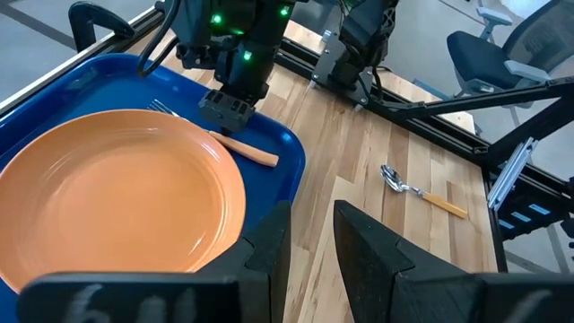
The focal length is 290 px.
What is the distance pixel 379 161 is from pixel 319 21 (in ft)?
7.248

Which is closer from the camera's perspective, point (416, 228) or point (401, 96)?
point (416, 228)

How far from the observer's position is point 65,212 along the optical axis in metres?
0.316

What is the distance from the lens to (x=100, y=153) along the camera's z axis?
0.365 m

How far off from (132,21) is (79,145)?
27.4 cm

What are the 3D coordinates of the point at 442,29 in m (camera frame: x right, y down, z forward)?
(1.450, -1.280, 2.720)

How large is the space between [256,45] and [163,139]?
18.6 centimetres

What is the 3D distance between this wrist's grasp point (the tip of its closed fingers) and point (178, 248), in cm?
27.6

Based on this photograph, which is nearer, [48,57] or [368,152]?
[368,152]

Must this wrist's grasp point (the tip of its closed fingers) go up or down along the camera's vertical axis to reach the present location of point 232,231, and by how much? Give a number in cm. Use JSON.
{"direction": "down", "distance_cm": 6.0}

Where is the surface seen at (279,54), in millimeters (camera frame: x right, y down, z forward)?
(-21, -229, 602)

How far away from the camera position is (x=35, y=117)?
36.1 centimetres

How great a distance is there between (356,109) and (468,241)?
1.052 ft

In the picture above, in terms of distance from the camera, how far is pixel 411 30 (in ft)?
8.562

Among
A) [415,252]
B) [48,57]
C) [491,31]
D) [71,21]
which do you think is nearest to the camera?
[415,252]

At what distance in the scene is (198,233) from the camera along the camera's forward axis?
0.353m

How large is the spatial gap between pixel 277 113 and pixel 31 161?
1.140 ft

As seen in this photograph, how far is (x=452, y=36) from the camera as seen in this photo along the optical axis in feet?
6.679

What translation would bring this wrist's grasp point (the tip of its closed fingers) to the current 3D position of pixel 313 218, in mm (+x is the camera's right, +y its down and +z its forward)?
(26, 60, 320)

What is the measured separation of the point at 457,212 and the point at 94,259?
565 mm

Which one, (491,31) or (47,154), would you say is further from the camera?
(491,31)

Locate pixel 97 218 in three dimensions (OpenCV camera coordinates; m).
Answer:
(-0.216, 0.061, 0.324)

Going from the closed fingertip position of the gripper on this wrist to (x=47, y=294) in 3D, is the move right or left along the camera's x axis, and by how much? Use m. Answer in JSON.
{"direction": "left", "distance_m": 0.040}

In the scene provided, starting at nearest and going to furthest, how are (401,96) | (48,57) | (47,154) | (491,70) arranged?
(47,154)
(401,96)
(48,57)
(491,70)

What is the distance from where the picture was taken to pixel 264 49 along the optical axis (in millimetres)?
334

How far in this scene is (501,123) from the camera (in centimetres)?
213.8

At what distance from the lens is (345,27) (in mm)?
509
